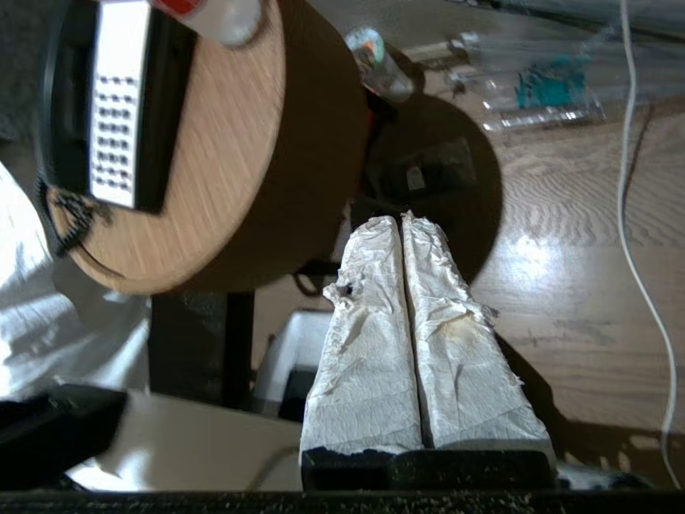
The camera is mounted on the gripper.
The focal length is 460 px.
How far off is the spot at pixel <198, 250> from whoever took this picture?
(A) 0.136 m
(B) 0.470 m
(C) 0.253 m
(B)
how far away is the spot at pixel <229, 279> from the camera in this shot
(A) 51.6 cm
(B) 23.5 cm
(A)
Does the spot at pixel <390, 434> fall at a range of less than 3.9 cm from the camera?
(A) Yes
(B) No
(B)
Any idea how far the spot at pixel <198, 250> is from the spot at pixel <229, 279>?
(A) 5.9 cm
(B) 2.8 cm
(A)
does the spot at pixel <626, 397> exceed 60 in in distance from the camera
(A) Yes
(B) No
(B)
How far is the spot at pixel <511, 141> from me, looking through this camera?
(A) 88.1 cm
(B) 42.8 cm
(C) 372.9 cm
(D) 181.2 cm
(A)
